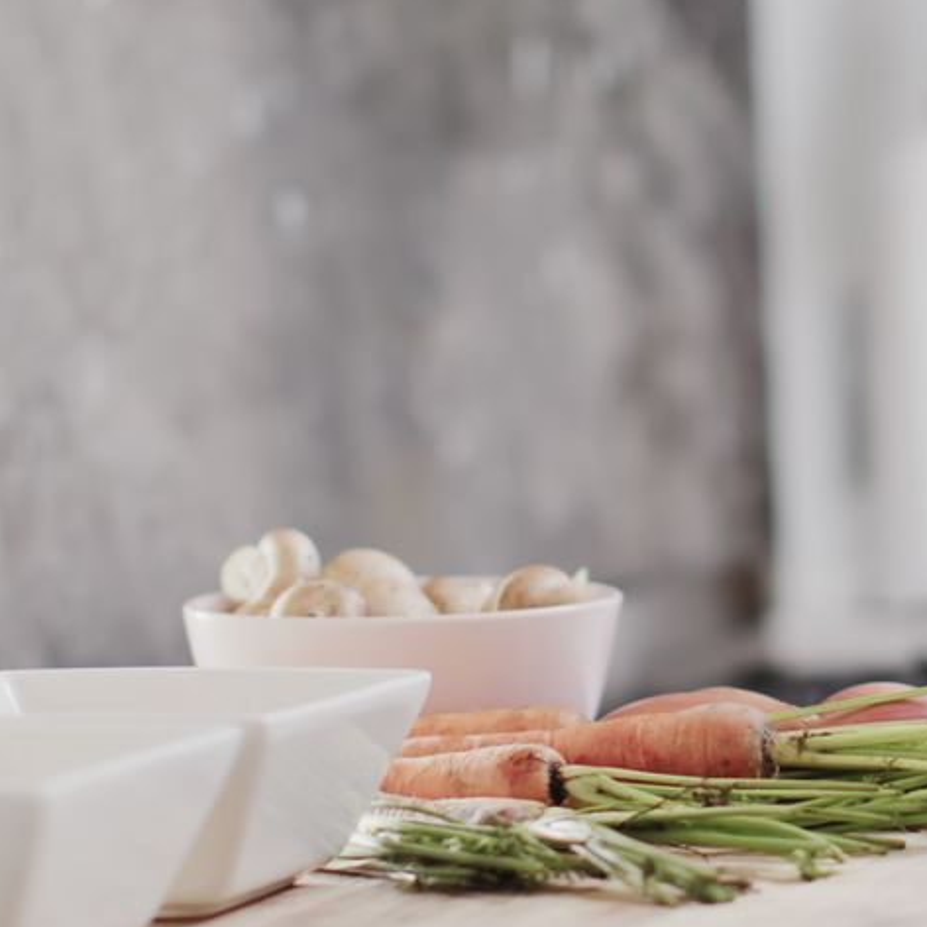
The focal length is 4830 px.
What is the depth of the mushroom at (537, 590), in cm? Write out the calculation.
Edges: (488, 597), (591, 586)
Actual size ≈ 4.3 cm
Size in pixels = √((591 - 488)² + (597 - 586)²) = 104 px
Distance = focal length × actual size / size in pixels = 4830 × 4.3 / 104 = 199.7 cm
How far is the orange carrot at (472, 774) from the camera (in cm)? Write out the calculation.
Edges: (385, 772), (559, 777)
Actual size ≈ 6.2 cm
Size in pixels = √((559 - 385)² + (777 - 772)²) = 174 px
Distance = focal length × actual size / size in pixels = 4830 × 6.2 / 174 = 172.1 cm
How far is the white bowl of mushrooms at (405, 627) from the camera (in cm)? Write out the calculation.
Edges: (184, 605), (610, 663)
Actual size ≈ 17.3 cm
Size in pixels = √((610 - 184)² + (663 - 605)²) = 430 px
Distance = focal length × actual size / size in pixels = 4830 × 17.3 / 430 = 194.3 cm
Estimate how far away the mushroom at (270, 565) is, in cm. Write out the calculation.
Edges: (222, 597), (311, 538)
Actual size ≈ 4.4 cm
Size in pixels = √((311 - 222)² + (597 - 538)²) = 107 px
Distance = focal length × actual size / size in pixels = 4830 × 4.4 / 107 = 198.6 cm
